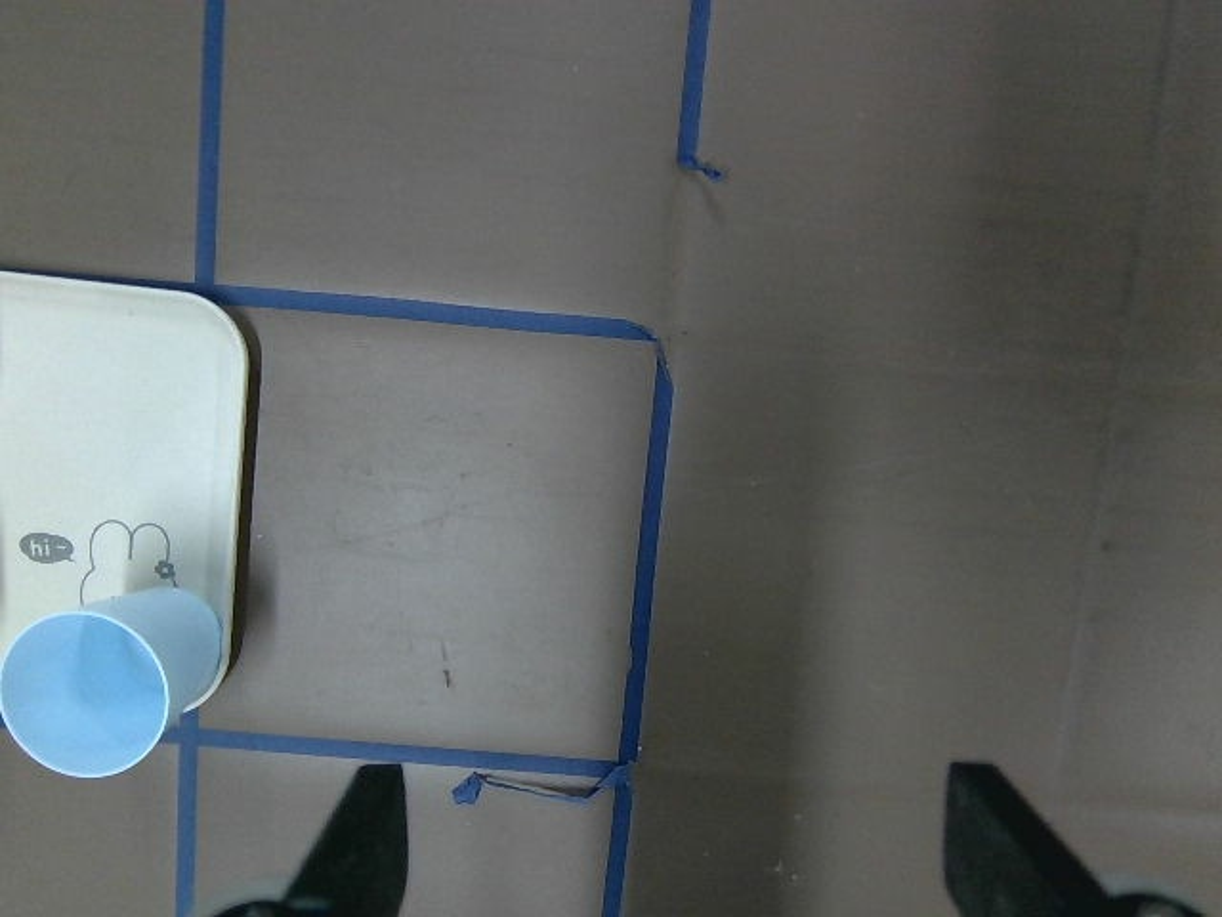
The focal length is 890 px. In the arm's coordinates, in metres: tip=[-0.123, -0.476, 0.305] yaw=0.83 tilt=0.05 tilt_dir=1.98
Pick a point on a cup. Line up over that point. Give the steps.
Cup: at (104, 673)
Spot straight below the gripper: (632, 530)
Gap right in the picture ≈ -0.273 m
Gap up in the picture ≈ -0.064 m
Picture right, in the arm's axes = (cos(yaw), sin(yaw)) = (cos(0.83), sin(0.83)) = (0.675, 0.738)
Picture up, in the arm's axes = (-sin(yaw), cos(yaw)) = (-0.738, 0.675)
Move = gap right × picture right + gap up × picture up = -0.273 × (0.675, 0.738) + (-0.064) × (-0.738, 0.675) = (-0.137, -0.245) m
Target = tip + move = (-0.123, -0.476) + (-0.137, -0.245) = (-0.260, -0.721) m
Distance to move = √((-0.137)² + (-0.245)²) = 0.281 m
Lined up before the move (within 0.02 m)? 0.281 ≥ 0.02, so no
